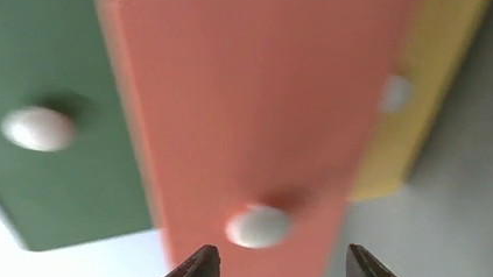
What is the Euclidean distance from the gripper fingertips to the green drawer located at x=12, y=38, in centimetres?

Approximately 11 cm.

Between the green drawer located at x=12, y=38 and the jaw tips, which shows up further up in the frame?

The green drawer located at x=12, y=38.

